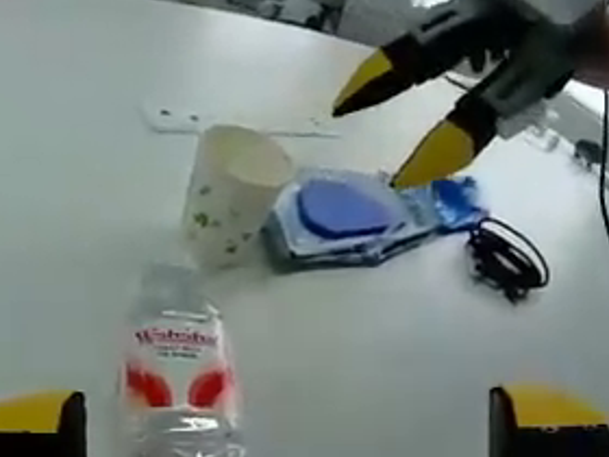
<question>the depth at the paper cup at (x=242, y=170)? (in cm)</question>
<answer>Depth: 28.6 cm.</answer>
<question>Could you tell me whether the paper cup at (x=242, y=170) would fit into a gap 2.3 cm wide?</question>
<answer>no</answer>
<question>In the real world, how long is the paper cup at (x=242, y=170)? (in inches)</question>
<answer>4.0 in end to end.</answer>
